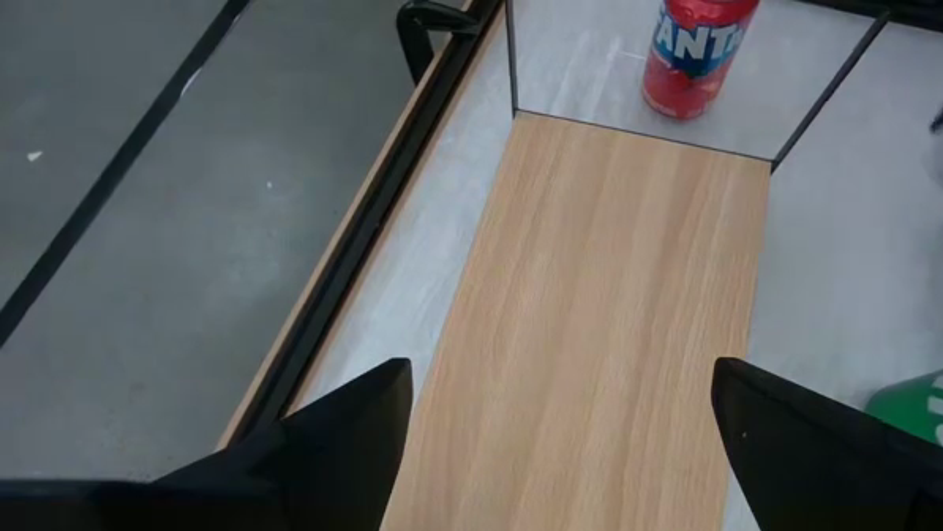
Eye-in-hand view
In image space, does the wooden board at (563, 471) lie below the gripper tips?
yes
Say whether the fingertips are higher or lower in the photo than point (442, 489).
higher
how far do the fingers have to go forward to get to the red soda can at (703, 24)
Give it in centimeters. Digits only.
28.5
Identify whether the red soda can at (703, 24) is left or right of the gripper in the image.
right
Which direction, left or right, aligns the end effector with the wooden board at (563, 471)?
right
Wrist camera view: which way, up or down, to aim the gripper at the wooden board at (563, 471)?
down
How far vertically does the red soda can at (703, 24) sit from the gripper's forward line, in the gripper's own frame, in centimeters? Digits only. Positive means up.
10.6
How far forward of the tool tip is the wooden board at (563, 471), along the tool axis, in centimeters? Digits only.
15.8
